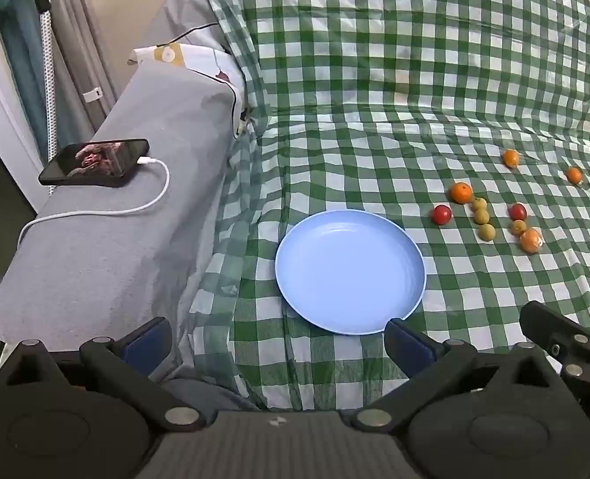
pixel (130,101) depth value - 44.4 cm.
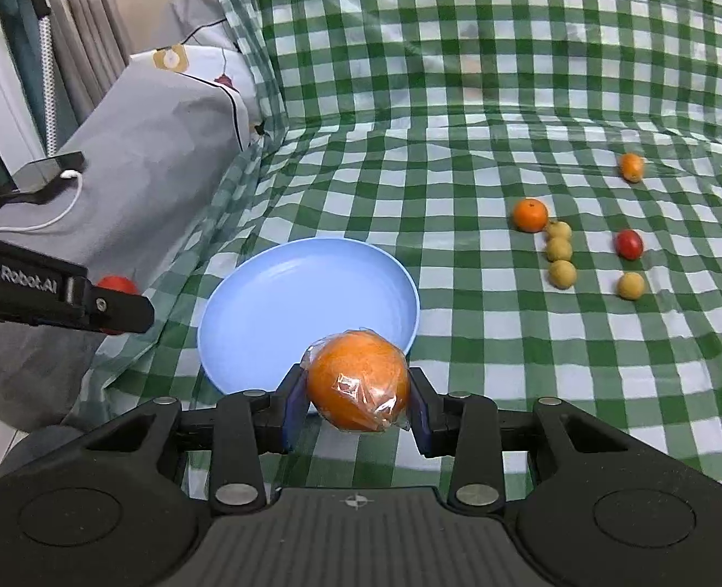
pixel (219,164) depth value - 55.2 cm.
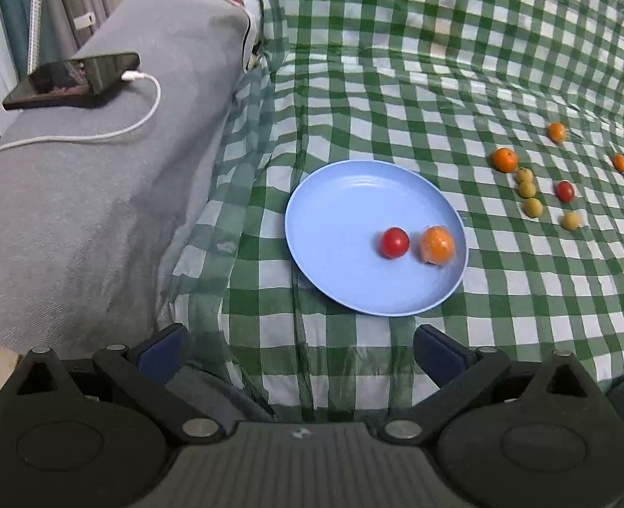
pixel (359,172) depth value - 40.5 cm.
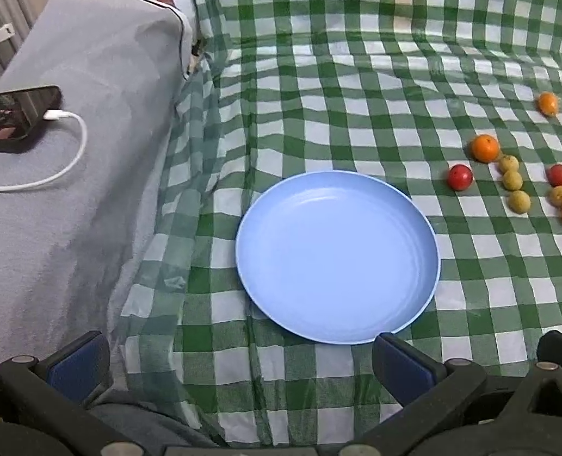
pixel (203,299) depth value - 37.6 cm.
